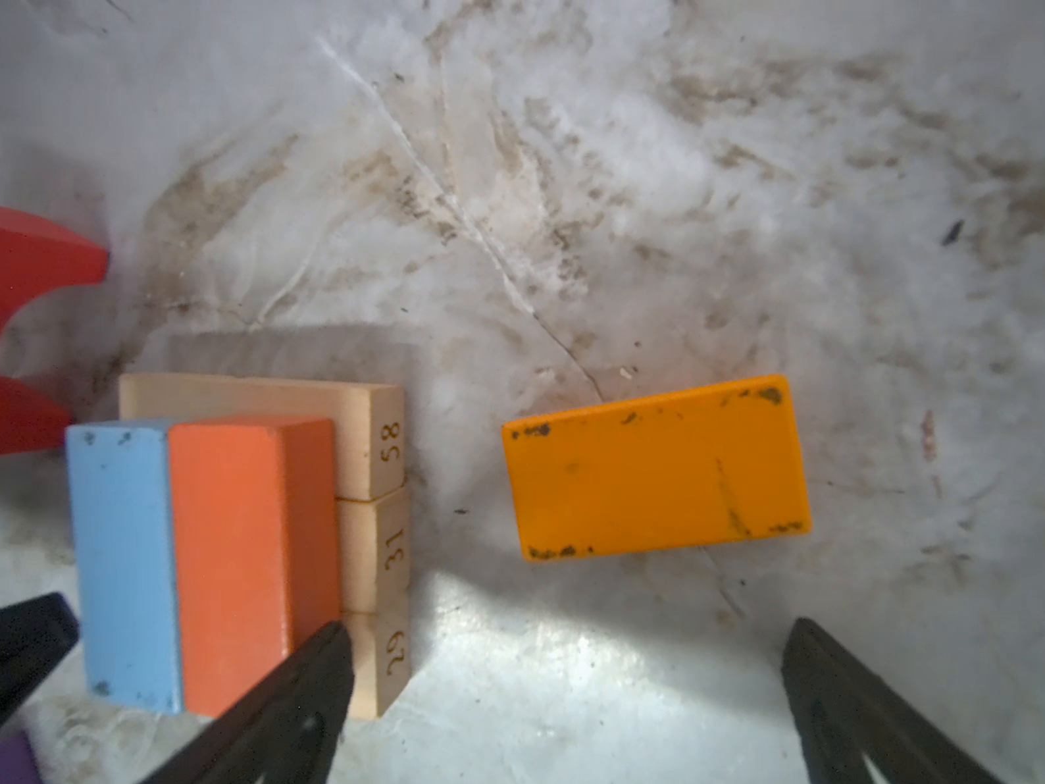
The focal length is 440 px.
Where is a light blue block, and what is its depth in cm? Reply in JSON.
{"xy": [116, 453], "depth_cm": 9.8}
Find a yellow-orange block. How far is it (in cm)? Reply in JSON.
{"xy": [673, 470], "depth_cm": 8.7}
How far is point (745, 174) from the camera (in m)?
0.09
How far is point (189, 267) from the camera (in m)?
0.13
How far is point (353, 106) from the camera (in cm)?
11.2
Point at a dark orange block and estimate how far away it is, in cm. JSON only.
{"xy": [252, 467], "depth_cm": 9.0}
